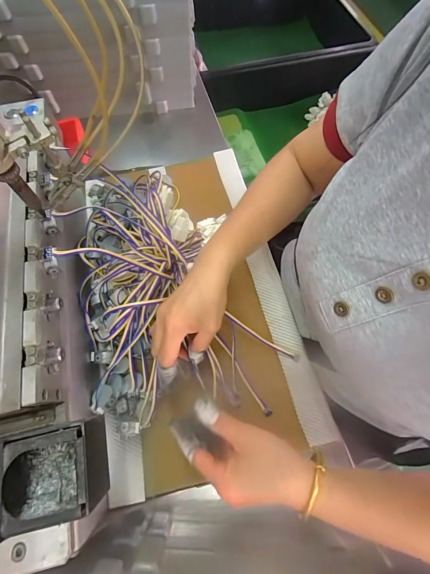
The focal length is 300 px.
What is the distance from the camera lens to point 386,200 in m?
0.216

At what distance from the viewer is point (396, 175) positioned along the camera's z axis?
21.0 cm

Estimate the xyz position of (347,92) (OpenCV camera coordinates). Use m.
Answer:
(0.121, -0.181, 0.267)

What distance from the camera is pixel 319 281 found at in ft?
0.874

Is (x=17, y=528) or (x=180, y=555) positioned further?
(x=180, y=555)

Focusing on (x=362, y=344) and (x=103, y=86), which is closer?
(x=103, y=86)

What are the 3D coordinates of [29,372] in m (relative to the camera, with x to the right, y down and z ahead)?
(-0.141, 0.062, 0.227)

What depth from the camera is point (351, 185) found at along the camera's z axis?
0.236 meters

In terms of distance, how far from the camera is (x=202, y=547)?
357 millimetres

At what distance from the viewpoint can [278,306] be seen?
0.438 meters

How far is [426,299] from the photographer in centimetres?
21.0

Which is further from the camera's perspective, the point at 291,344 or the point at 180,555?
the point at 291,344

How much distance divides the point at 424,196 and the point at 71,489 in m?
0.330

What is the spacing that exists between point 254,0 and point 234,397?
149.1 centimetres

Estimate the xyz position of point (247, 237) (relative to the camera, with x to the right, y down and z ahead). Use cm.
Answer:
(3.6, -6.0, 34.2)

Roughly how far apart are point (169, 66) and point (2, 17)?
0.896ft

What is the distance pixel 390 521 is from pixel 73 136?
69.1cm

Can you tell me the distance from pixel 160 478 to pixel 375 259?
1.048 feet

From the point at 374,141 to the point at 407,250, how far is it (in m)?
0.082

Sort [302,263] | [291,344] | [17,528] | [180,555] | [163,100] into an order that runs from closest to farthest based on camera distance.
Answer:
[17,528], [302,263], [180,555], [291,344], [163,100]

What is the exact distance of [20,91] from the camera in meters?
0.499

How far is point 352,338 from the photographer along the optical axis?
0.833 feet

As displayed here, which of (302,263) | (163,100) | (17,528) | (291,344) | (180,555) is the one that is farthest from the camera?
(163,100)
